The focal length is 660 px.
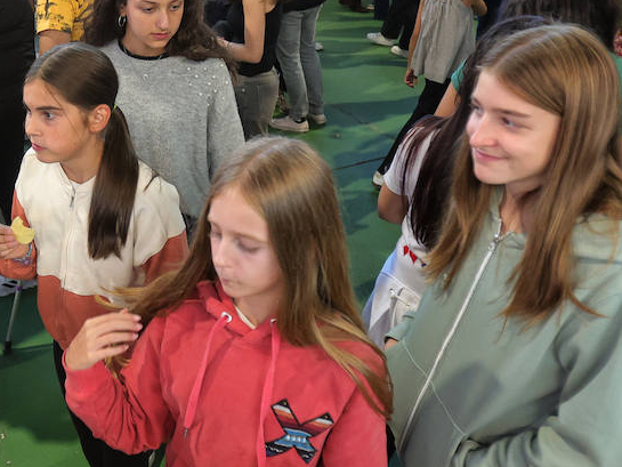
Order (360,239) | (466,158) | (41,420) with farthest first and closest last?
(360,239) → (41,420) → (466,158)

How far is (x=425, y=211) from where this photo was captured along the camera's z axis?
189cm

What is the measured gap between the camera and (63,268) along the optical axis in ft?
5.65

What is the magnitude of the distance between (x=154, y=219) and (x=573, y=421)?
3.25 feet

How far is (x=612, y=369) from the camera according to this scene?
4.40ft

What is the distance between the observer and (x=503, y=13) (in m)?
2.53

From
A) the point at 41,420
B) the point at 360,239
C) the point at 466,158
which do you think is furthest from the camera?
the point at 360,239

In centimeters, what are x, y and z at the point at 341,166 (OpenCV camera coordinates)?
(17, -48, 474)

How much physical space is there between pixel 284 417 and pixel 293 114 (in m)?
4.02

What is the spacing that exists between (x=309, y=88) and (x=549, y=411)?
403cm

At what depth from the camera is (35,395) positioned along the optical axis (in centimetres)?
282

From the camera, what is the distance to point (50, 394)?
2828 mm

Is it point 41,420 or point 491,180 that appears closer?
point 491,180

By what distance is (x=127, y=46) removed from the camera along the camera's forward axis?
201 cm

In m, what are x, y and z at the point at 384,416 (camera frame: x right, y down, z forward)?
(0.12, 0.35, 1.44)

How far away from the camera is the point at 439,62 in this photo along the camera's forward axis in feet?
12.1

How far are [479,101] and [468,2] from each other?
2.54 m

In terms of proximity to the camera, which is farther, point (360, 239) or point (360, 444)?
point (360, 239)

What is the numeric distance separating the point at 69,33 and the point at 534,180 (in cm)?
188

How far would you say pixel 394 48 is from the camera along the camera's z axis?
6.94 meters

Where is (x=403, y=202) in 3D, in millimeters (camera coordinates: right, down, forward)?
(251, -104, 2112)

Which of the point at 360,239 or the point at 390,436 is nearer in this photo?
the point at 390,436

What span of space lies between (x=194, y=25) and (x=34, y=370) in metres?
1.80
